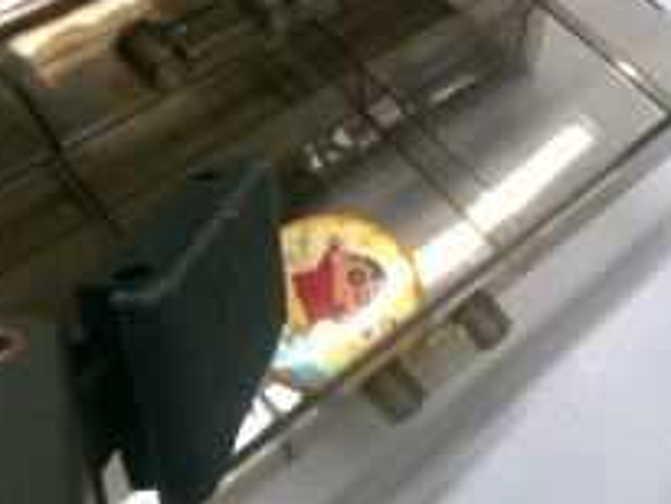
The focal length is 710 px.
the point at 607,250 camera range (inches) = 8.3
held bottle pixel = No held bottle in this image.
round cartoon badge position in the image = 342,299
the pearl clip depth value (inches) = Can't see any pearl clip.
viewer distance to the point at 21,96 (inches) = 5.4
